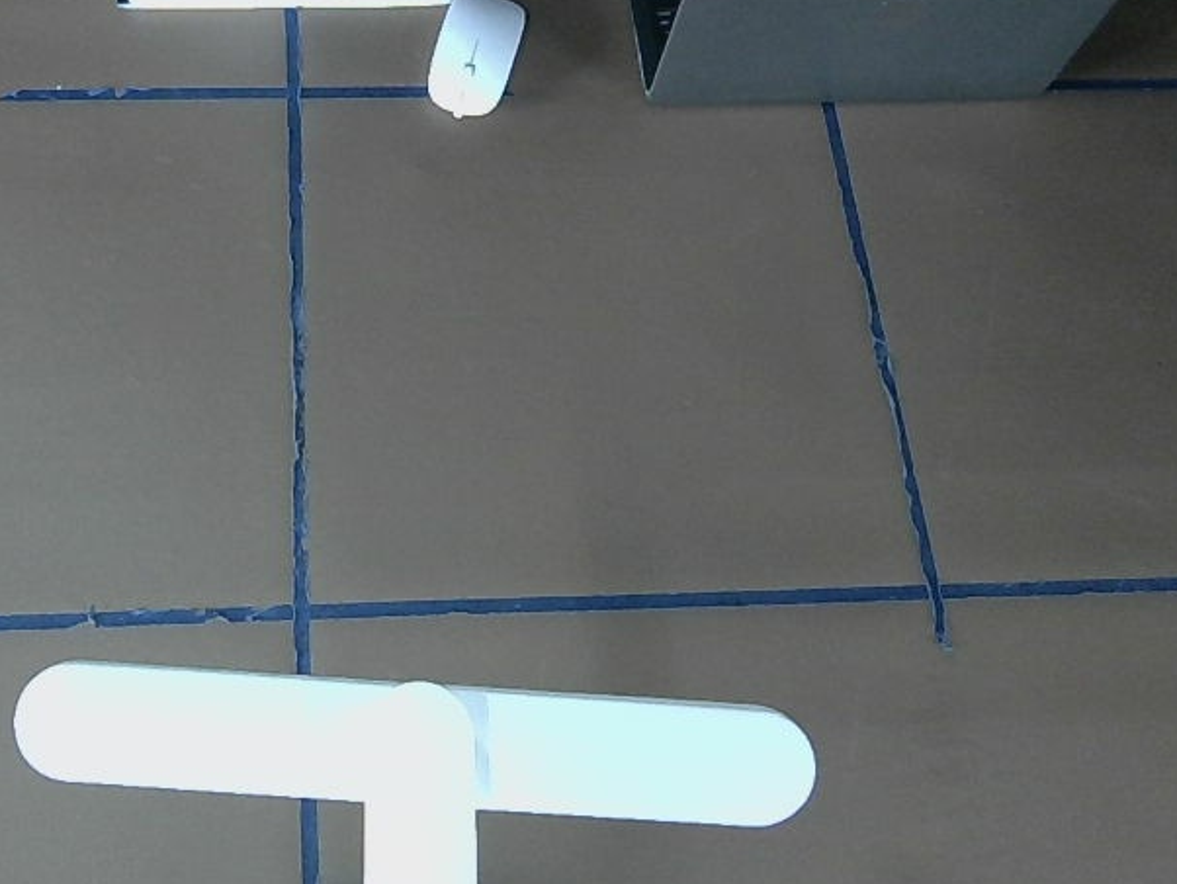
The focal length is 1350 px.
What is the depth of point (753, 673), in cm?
83.6
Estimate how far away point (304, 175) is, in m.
0.965
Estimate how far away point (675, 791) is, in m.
0.462
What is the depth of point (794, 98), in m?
1.003
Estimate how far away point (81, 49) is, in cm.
100.7
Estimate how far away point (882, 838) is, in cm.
79.4
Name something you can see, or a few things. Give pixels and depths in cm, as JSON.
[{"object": "white computer mouse", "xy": [476, 47], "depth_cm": 99.2}]
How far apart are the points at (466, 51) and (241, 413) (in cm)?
32.6
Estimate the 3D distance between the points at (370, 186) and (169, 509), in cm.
28.1
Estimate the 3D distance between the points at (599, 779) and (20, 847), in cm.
43.7
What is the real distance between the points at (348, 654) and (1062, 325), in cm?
55.5
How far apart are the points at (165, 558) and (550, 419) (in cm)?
26.7
